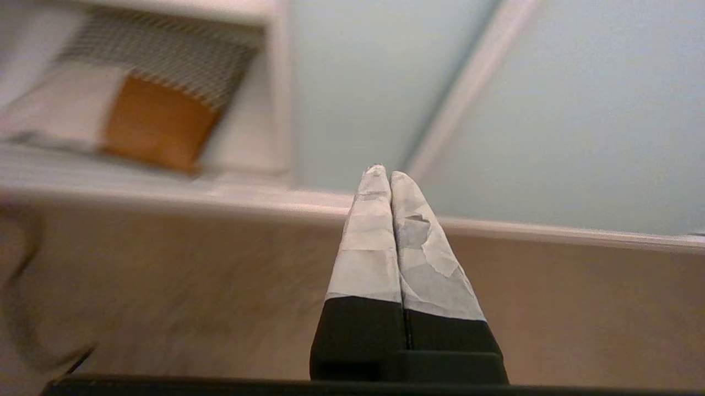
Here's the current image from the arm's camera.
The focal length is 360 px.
### From where the camera stands, is point (589, 255) or point (120, 262) closer?
point (120, 262)

### closer one? point (358, 61) / point (276, 225)
point (358, 61)

### Taking 400 mm as the threshold, is point (560, 279) beyond it from the camera?
yes

